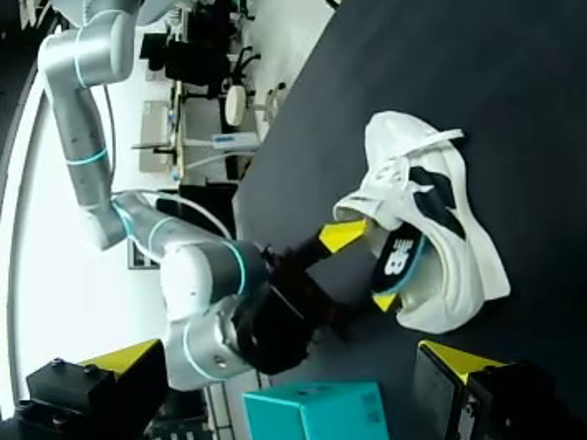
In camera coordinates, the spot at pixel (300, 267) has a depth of 35 centimeters.
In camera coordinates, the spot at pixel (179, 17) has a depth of 455 centimeters.
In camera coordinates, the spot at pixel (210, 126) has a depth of 403 centimeters.
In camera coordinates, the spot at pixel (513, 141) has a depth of 30 centimeters.
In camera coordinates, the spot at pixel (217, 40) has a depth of 419 centimeters.
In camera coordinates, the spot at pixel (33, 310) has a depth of 253 centimeters.
